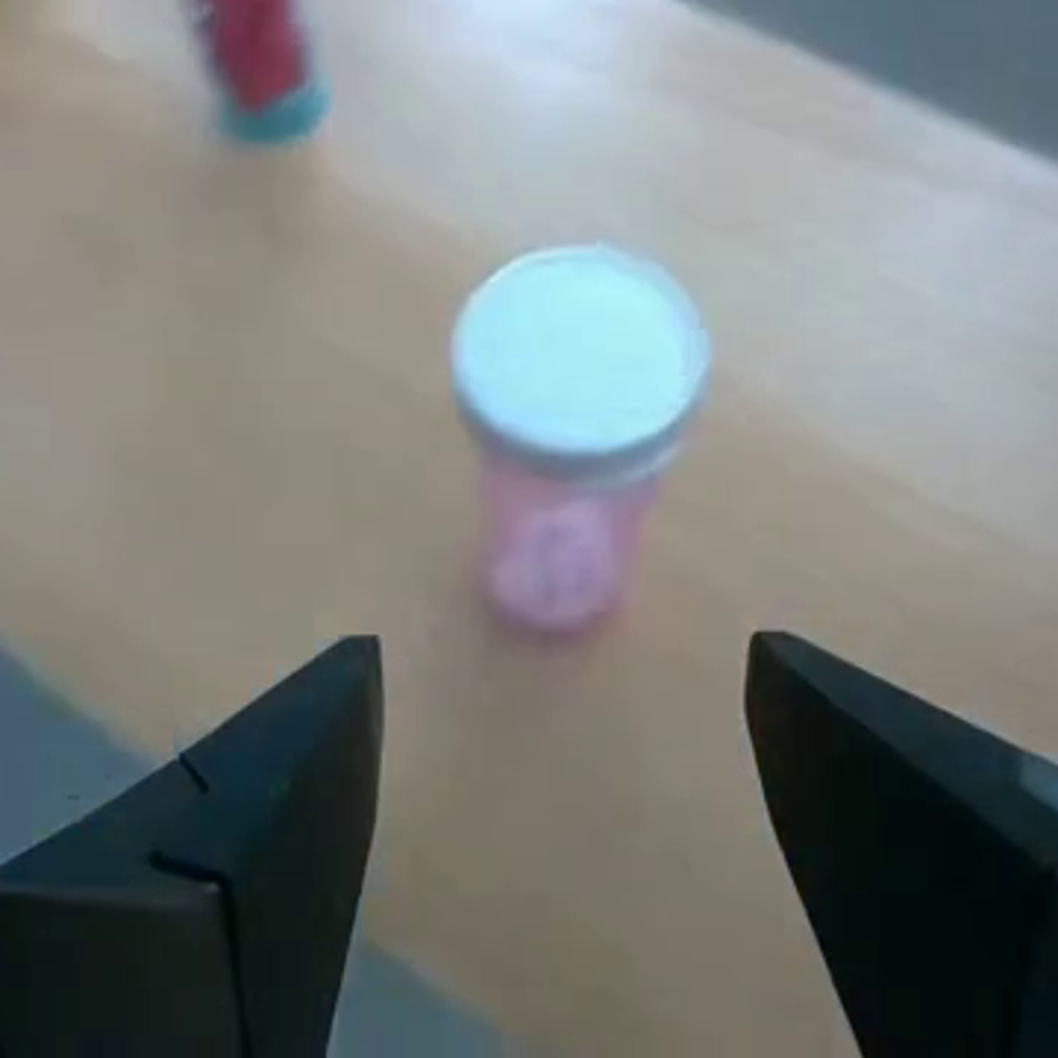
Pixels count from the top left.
Depth to the small pink bottle, please. Say it as you would aloud. Ten centimetres.
Estimate the small pink bottle's real width, not how big it looks in the image. Say it as you would aloud. Two centimetres.
